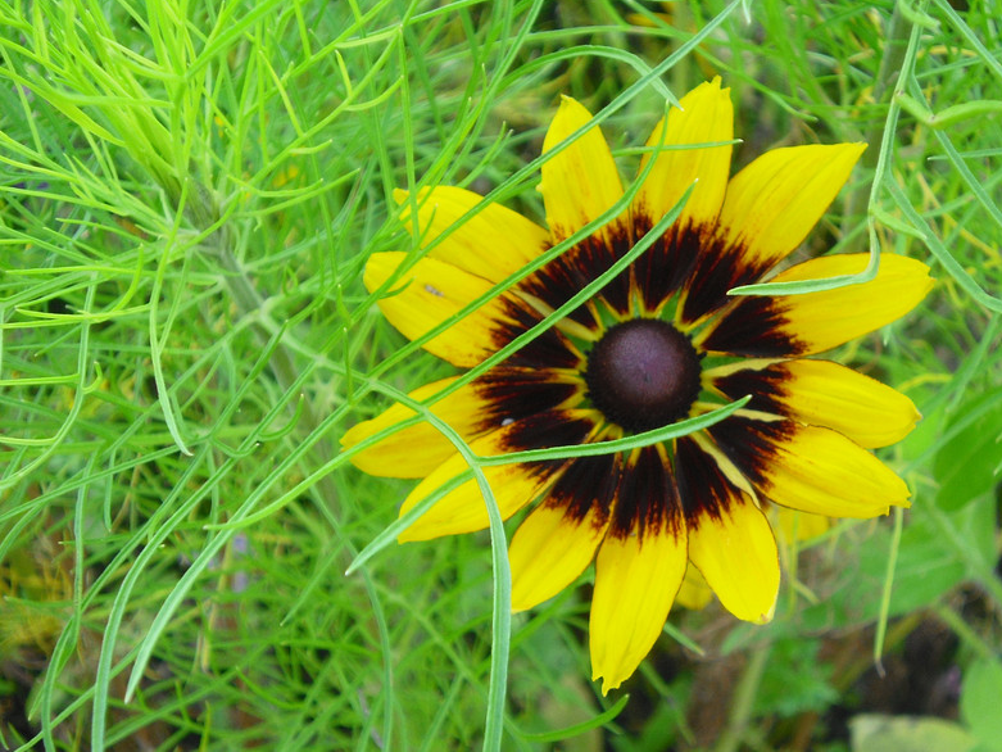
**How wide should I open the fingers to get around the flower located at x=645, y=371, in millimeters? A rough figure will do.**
88 mm.

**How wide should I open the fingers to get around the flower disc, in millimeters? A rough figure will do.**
17 mm.

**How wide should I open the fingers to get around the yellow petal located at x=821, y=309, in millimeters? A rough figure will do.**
13 mm.

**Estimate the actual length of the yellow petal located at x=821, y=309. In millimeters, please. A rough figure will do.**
34 mm.

